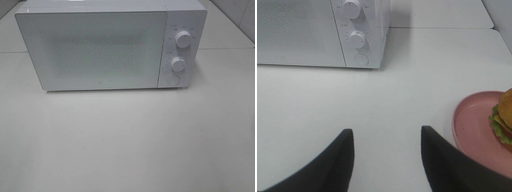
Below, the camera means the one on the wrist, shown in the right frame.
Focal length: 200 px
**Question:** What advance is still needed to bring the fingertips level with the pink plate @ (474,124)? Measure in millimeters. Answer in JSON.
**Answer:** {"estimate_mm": 253}

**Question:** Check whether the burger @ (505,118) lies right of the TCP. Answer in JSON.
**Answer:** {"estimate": true}

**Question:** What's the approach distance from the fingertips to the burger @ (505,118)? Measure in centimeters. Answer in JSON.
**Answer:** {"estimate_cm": 20}

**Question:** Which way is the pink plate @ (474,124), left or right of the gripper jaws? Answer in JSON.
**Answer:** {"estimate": "right"}

